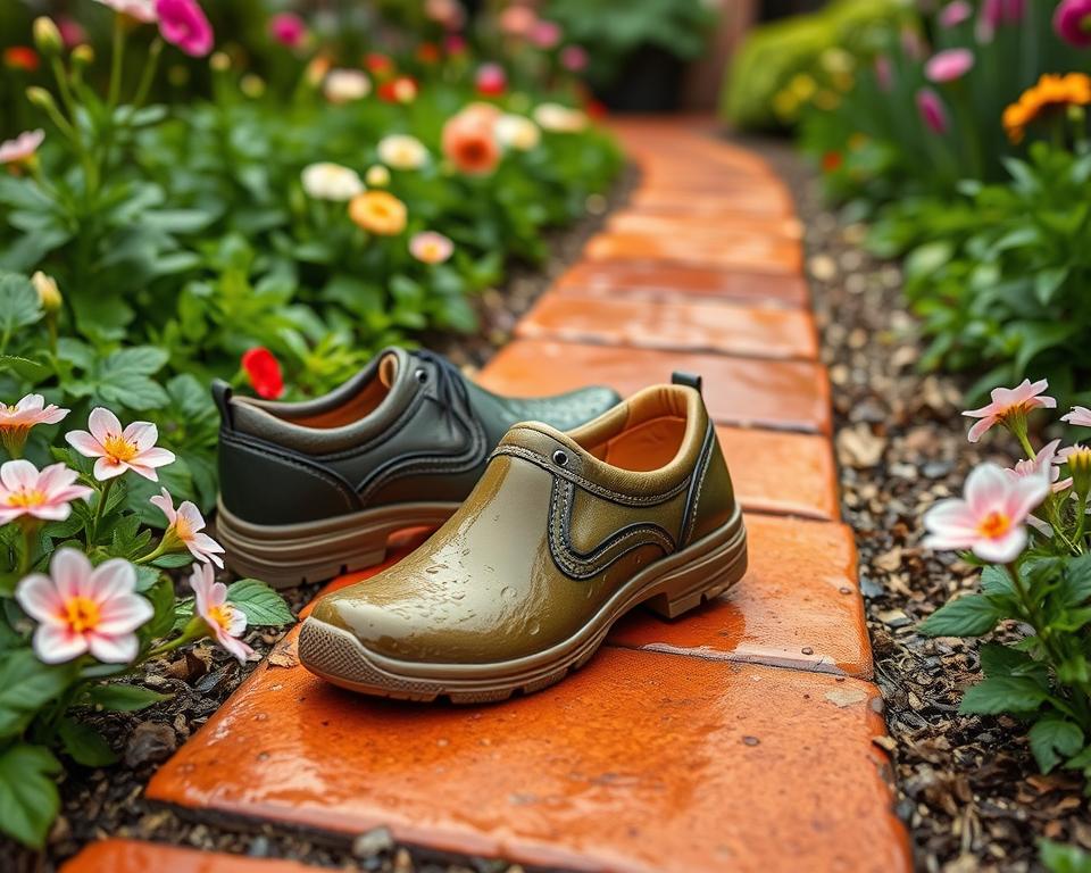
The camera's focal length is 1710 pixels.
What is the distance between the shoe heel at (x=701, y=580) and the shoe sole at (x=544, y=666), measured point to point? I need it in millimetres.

About 142 mm, straight-line.

